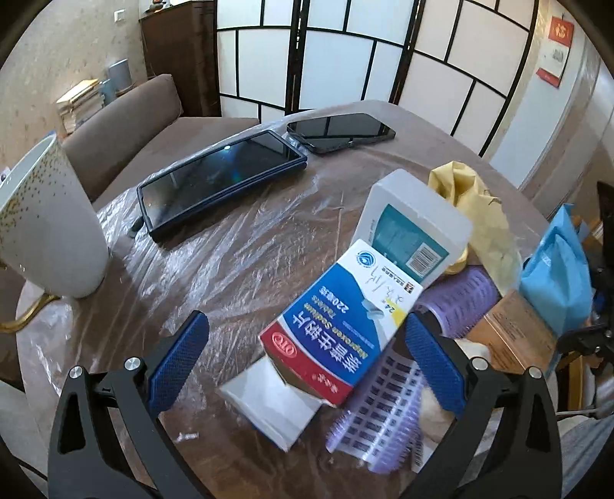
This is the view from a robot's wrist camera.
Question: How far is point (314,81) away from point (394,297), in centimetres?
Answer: The estimated distance from point (394,297) to point (314,81) is 140.0 cm.

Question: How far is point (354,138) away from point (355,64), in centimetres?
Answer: The estimated distance from point (355,64) to point (354,138) is 125.5 cm.

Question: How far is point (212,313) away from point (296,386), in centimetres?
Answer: The estimated distance from point (296,386) to point (212,313) is 7.8 cm.

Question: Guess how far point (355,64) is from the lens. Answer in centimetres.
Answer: Point (355,64) appears at a camera distance of 104.0 cm.

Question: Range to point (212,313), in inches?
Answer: Point (212,313) sits 5.5 in from the camera.

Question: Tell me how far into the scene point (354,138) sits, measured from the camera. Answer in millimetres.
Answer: The depth of point (354,138) is 257 mm.

